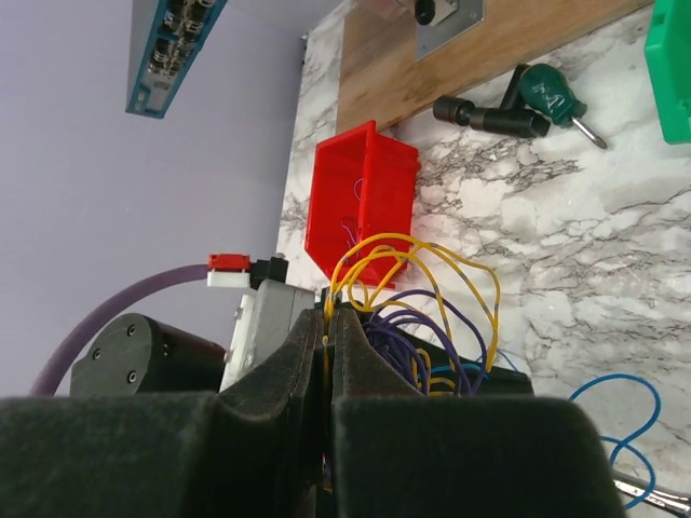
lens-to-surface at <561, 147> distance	0.359m
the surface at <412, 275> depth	0.487m
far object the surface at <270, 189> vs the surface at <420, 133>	the surface at <270, 189>
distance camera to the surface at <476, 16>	0.435m
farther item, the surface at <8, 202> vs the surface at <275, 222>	the surface at <275, 222>
